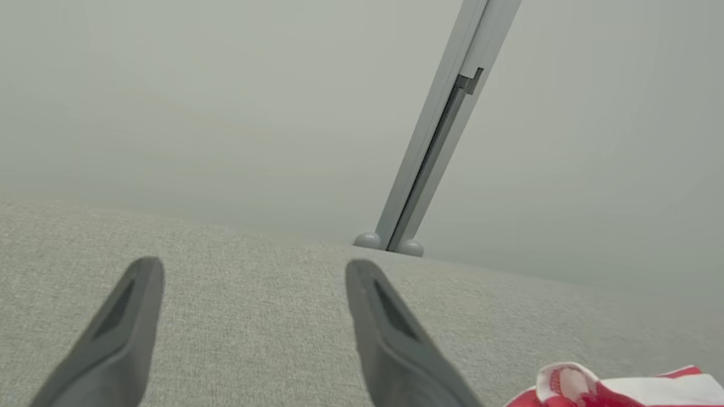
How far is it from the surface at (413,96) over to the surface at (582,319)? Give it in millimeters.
360 mm
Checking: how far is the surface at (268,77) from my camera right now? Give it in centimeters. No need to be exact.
63 cm
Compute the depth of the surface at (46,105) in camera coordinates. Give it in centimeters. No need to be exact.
58 cm
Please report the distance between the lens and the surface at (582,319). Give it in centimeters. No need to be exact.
43 cm
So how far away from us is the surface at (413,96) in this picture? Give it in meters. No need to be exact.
0.68 m
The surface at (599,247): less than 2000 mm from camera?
yes
